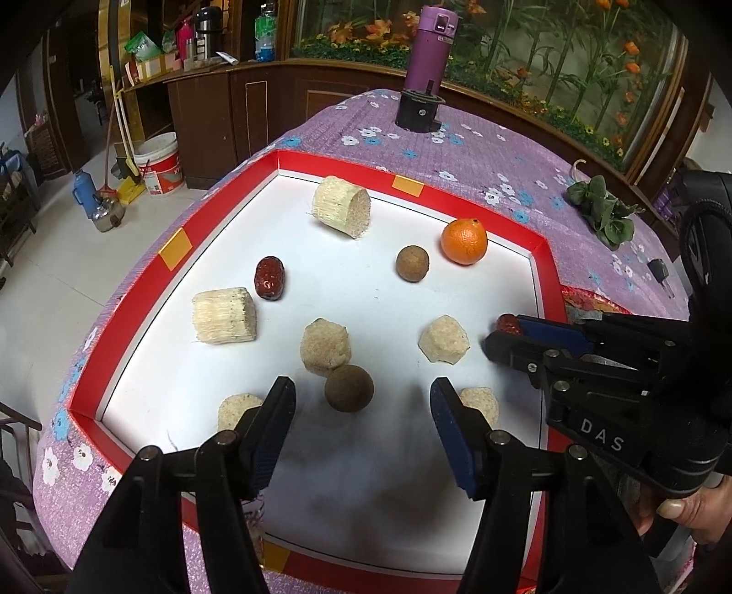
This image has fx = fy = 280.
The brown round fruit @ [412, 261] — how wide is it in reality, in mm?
20 mm
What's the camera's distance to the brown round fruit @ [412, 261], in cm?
16.8 cm
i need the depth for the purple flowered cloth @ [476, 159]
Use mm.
340 mm
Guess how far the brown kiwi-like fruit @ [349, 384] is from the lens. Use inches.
4.7 in
